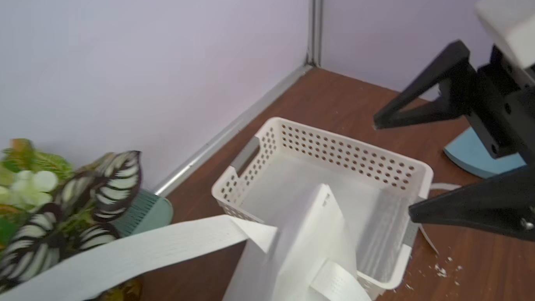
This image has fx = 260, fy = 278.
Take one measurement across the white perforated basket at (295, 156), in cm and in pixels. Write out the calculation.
Actual size ≈ 29.5 cm
Edges: (248, 143), (413, 238)
Apparent size = √((413 - 248)² + (238 - 143)²) = 190 px
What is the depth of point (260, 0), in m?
0.58
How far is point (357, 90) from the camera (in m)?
0.69
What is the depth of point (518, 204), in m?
0.15
